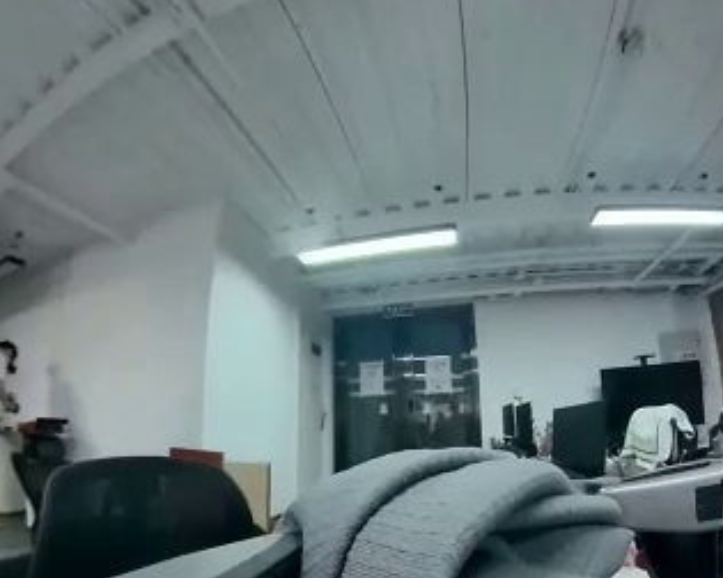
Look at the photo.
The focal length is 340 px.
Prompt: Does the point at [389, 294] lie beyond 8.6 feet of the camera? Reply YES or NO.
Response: YES

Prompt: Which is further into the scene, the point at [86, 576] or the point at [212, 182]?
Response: The point at [212, 182]

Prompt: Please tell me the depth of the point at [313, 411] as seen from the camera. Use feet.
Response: 12.4 feet

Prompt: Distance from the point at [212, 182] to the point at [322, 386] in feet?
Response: 9.0 feet

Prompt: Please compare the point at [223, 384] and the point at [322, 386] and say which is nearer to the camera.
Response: The point at [223, 384]

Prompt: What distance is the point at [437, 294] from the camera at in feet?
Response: 13.7 feet

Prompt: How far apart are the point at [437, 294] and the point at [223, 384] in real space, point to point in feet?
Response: 9.0 feet

